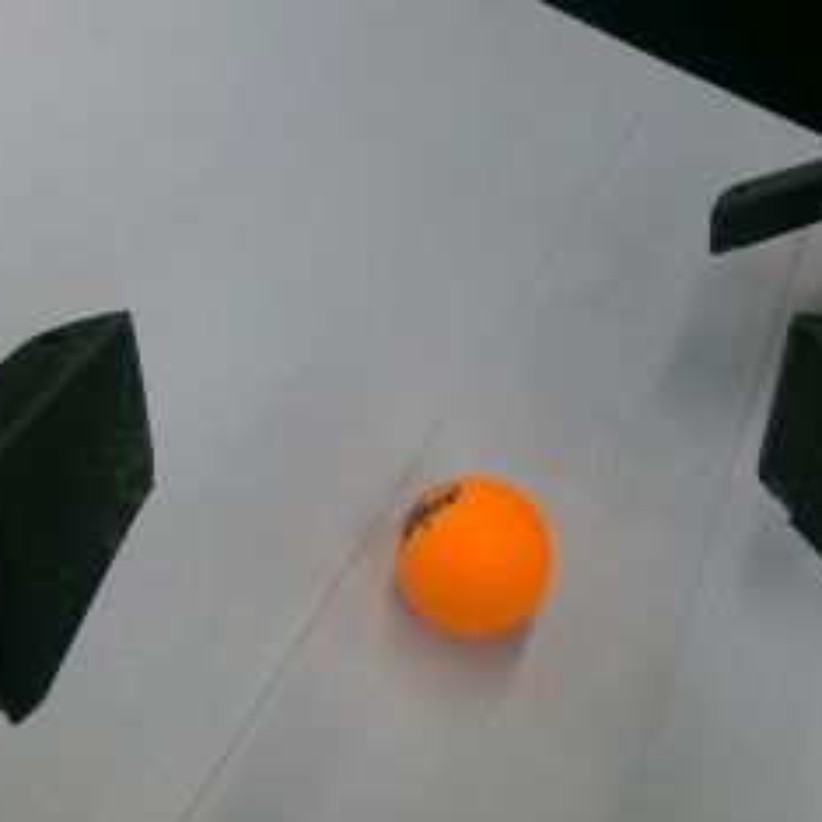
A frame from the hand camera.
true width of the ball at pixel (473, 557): 3.8 cm
